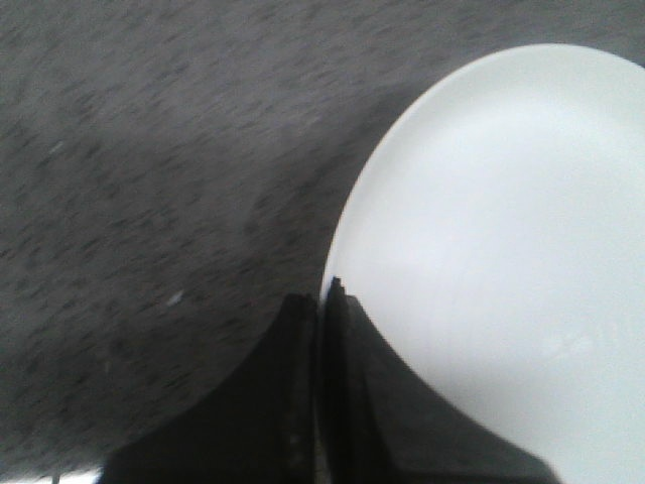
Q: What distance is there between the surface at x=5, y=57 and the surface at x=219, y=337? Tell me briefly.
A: Somewhere around 12.0 cm.
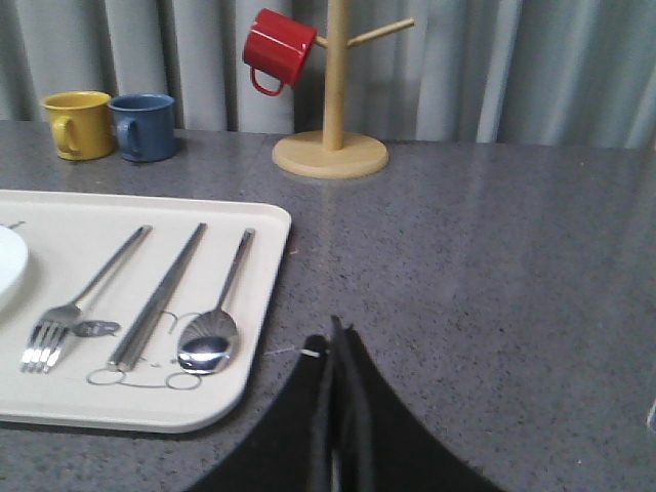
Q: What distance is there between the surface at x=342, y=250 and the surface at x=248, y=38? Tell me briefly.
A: Somewhere around 27.8 cm.
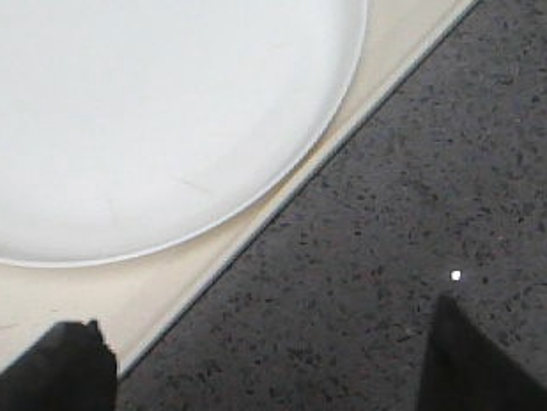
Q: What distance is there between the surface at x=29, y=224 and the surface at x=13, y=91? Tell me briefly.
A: Somewhere around 5.1 cm.
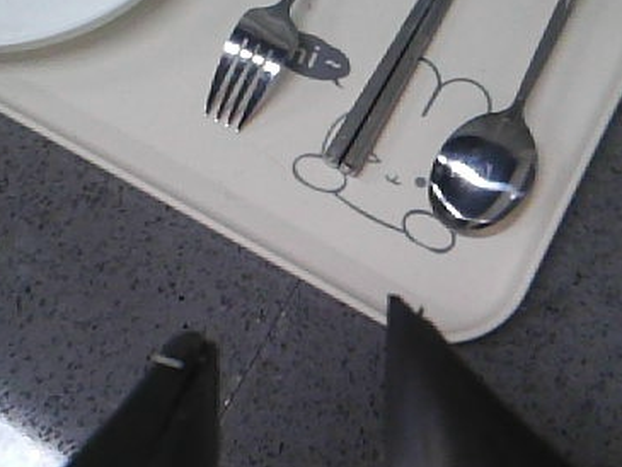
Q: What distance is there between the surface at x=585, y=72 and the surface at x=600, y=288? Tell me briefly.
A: Somewhere around 8.7 cm.
